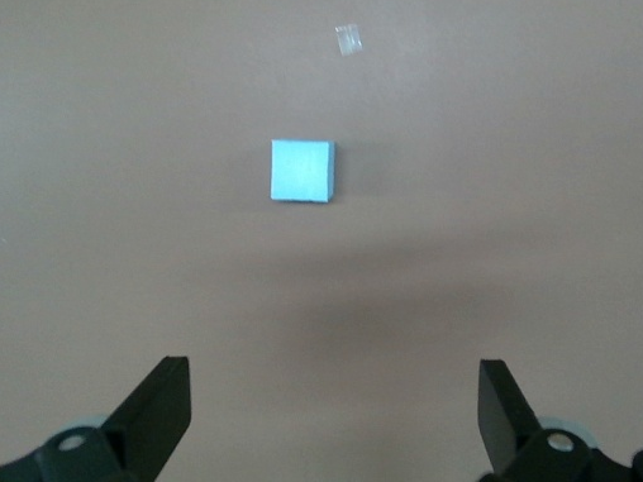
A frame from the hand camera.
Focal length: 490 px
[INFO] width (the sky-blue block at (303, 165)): 6 cm
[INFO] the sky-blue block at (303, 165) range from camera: 51 cm
